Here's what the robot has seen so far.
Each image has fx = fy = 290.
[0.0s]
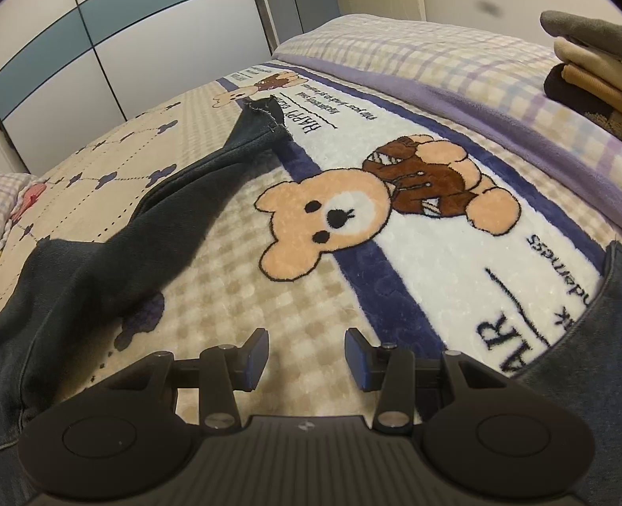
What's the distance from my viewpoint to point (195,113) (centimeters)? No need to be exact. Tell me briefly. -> 64 cm from the camera.
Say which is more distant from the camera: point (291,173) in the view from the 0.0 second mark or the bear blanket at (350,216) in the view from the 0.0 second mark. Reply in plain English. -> Point (291,173) in the view from the 0.0 second mark, by depth.
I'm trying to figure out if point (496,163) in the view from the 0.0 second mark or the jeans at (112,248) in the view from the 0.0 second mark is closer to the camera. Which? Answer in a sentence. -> The nearer one is the jeans at (112,248) in the view from the 0.0 second mark.
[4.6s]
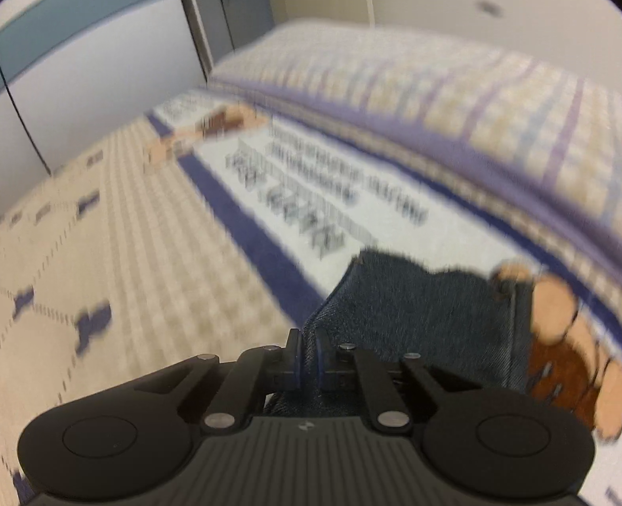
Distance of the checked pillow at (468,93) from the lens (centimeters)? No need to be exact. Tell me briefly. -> Depth: 28 cm.
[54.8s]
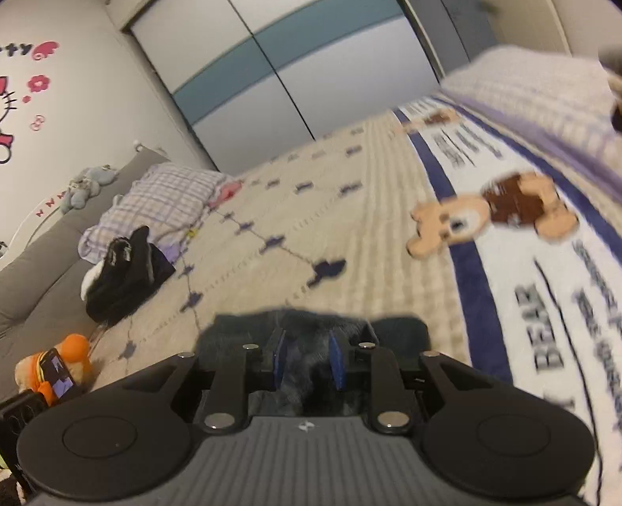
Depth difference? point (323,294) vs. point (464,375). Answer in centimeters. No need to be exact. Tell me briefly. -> Just about 32 cm.
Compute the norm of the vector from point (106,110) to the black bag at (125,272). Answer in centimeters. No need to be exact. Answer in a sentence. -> I'd say 130 cm.
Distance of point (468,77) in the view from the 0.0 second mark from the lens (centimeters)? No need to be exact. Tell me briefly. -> 30 cm, roughly.
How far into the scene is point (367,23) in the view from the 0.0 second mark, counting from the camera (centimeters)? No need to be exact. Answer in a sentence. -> Point (367,23) in the view from the 0.0 second mark sits about 82 cm away.
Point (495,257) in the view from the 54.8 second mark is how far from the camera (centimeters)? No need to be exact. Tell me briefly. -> 28 cm.
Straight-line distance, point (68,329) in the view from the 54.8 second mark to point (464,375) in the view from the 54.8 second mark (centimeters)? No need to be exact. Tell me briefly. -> roughly 106 cm
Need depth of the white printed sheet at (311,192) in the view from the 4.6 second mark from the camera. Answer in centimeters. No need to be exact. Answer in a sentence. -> It's about 31 cm away.
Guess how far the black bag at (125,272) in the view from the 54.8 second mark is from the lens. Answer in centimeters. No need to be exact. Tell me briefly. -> Estimated at 71 cm.
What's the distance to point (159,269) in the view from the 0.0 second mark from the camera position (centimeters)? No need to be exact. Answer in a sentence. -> I'd say 24 cm.
